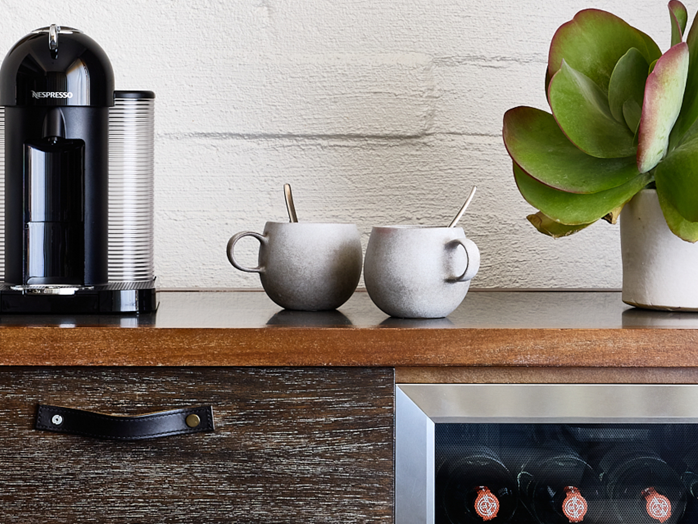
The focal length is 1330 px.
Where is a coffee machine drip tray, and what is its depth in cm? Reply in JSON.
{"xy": [53, 298], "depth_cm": 139.8}
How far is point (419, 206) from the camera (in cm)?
173.6
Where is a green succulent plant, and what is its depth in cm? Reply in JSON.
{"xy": [651, 128], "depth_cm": 133.7}
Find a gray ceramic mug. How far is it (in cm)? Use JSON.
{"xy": [306, 263], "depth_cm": 141.8}
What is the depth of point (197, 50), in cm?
173.8
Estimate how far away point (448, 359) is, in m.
1.29
